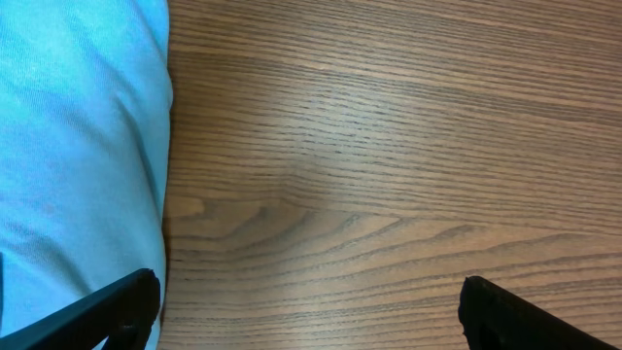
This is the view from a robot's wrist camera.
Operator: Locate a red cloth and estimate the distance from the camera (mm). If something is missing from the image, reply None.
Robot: None
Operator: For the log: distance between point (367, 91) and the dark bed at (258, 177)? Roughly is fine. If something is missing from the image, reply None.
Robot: None
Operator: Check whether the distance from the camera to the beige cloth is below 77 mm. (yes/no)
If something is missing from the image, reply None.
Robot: None
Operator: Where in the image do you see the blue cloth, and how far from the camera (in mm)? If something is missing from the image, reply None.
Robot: (79, 146), 172 mm
